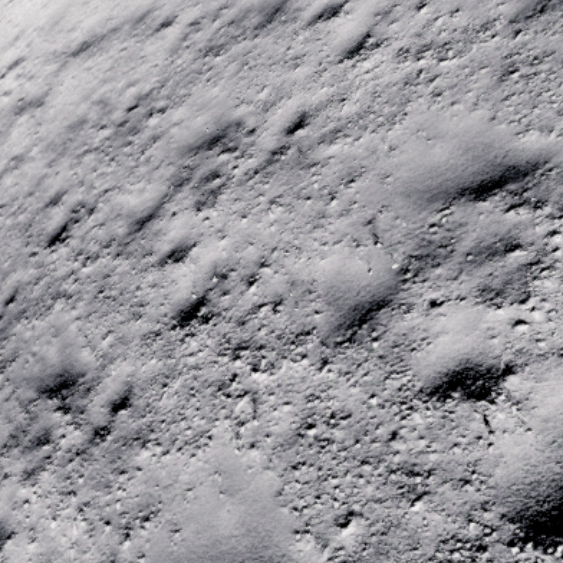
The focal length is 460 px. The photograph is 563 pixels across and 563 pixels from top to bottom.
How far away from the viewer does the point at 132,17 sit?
1069 cm

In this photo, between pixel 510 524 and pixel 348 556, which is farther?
pixel 348 556

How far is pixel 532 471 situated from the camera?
2964 mm

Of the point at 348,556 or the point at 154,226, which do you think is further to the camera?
the point at 154,226

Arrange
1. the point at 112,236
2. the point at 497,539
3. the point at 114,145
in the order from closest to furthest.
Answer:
the point at 497,539 < the point at 112,236 < the point at 114,145

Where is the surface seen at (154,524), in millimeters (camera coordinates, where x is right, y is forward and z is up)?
(-1228, 4388, -2381)

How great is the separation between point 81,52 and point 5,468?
962 centimetres

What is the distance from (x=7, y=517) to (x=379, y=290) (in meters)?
5.27

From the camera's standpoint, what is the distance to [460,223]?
4209 mm

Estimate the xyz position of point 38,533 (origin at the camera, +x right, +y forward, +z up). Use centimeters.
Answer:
(-275, 519, -288)

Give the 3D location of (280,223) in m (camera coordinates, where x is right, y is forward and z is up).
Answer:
(0.01, 5.46, 0.66)

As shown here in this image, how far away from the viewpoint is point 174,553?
4.11m

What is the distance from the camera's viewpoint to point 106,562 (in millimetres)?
4464

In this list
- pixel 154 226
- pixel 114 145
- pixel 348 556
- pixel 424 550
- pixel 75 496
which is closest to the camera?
pixel 424 550

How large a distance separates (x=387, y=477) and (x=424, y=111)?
12.7 feet

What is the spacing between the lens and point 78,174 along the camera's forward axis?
352 inches

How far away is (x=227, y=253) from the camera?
5707 mm

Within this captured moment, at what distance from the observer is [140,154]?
7.97 metres

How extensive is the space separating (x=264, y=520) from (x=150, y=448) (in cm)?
169

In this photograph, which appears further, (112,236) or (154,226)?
(112,236)

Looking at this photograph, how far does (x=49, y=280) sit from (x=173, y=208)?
2.71 m

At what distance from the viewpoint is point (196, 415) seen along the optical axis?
4783mm

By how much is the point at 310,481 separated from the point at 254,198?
11.6 ft
